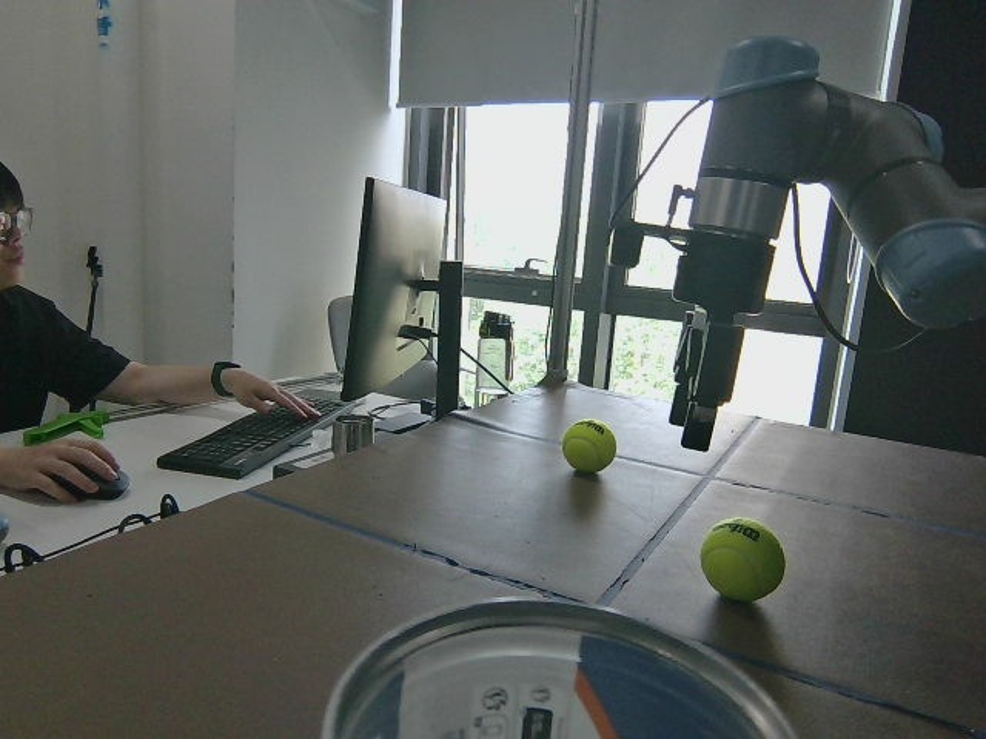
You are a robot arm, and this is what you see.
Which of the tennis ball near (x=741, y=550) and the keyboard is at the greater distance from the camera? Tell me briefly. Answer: Probably the keyboard.
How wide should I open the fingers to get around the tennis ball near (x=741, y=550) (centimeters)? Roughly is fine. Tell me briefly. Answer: Maybe 6 cm.
